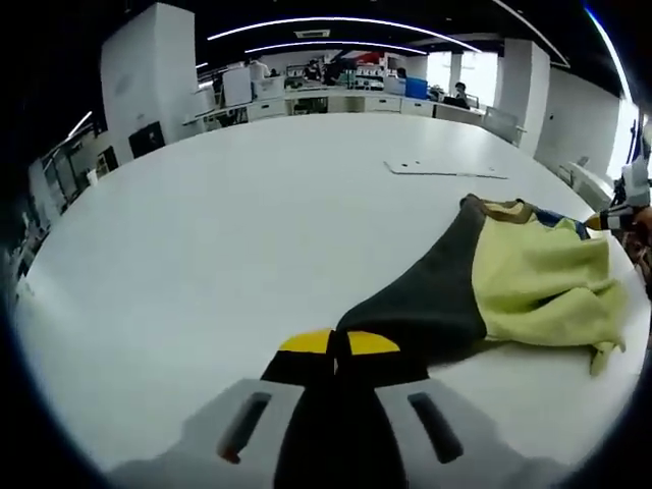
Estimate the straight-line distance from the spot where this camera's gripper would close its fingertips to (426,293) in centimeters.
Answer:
6.8

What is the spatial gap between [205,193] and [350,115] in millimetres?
637

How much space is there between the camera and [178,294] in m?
0.16

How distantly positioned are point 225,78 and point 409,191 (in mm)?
2039

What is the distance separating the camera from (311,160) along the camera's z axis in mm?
364

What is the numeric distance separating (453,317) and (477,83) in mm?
6227

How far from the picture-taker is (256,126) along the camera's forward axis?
64.8cm

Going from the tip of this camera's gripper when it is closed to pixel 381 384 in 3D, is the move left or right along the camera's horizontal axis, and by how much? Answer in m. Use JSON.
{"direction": "right", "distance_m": 0.018}

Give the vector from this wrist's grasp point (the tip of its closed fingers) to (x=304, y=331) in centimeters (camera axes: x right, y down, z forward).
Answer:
(-2.0, 1.3, 1.5)

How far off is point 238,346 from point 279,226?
0.13m

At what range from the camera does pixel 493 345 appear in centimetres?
11.7

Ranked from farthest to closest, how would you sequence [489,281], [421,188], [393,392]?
[421,188], [489,281], [393,392]

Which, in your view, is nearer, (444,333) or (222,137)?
(444,333)

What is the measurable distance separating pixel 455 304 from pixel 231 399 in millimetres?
144

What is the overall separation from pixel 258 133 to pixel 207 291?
1.799 feet

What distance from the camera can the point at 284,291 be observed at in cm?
16.5

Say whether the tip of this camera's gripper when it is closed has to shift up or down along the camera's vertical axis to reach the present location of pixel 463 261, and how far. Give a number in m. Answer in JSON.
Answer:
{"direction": "up", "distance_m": 0.031}

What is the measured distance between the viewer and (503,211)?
0.749ft

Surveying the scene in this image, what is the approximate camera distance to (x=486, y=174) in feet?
1.13

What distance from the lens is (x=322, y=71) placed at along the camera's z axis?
4.09 meters

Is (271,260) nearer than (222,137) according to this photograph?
Yes

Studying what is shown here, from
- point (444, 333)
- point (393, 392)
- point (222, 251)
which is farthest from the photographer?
point (222, 251)

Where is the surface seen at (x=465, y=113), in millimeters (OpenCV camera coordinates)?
(1849, -1816, 2281)

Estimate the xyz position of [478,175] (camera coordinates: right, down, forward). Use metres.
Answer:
(0.277, -0.126, 0.340)

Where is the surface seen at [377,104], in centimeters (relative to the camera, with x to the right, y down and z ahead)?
(40.9, -134.8, 180.6)

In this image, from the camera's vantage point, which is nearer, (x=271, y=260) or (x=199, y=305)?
(x=199, y=305)

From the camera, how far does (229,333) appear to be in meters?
0.14
